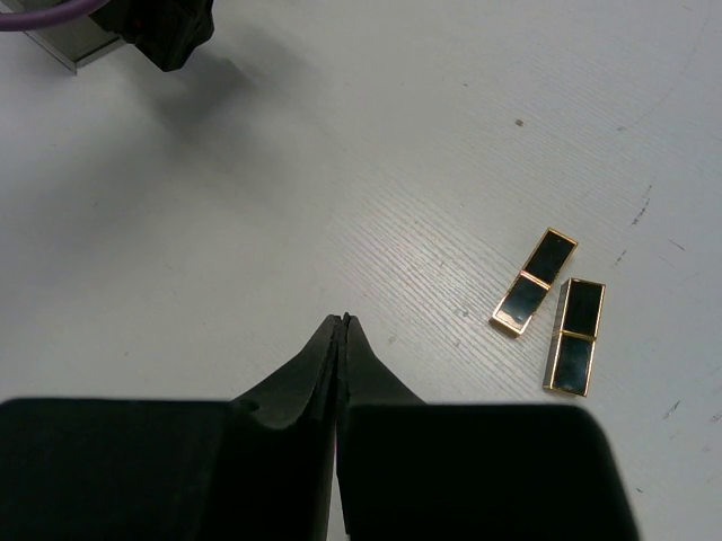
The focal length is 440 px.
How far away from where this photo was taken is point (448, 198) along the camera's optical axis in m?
0.341

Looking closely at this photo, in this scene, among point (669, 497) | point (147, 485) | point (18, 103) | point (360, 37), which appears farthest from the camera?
point (18, 103)

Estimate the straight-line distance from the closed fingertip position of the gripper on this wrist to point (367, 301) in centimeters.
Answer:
18.5

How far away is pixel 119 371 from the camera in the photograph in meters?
0.358

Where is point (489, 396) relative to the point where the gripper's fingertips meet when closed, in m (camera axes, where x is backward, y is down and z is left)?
(-0.153, 0.065, -0.094)

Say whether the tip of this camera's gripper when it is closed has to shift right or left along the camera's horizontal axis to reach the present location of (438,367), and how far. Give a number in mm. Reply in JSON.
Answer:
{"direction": "right", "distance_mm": 61}

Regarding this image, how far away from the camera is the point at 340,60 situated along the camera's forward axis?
38.9cm

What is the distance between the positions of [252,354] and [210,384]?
0.133 feet

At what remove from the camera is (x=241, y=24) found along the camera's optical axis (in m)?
0.420

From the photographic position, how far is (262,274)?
35.5 cm

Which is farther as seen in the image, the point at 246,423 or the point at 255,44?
the point at 255,44

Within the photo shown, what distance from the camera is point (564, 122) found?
1.108 feet

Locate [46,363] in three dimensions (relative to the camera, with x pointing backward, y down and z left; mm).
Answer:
(-371, 73, 267)

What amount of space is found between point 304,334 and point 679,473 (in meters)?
0.262

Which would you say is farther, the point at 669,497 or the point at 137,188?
the point at 137,188

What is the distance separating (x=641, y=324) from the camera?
0.296m

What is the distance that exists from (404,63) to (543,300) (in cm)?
23.0

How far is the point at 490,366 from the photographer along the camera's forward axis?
0.307 m

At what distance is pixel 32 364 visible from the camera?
1.225ft

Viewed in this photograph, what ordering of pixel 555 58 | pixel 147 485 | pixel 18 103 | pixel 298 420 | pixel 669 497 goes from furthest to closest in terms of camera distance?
pixel 18 103, pixel 555 58, pixel 669 497, pixel 298 420, pixel 147 485

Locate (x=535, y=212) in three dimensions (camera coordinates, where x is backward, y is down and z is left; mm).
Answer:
(-326, -48, -129)

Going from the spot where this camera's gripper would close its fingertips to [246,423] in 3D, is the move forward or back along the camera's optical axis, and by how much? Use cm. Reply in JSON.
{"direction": "back", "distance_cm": 10.9}

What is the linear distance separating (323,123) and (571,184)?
20.5 centimetres

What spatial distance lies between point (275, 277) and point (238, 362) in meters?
0.071

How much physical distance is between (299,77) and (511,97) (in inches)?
7.23

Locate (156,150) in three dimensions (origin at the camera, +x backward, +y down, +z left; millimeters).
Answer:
(-403, -117, 189)
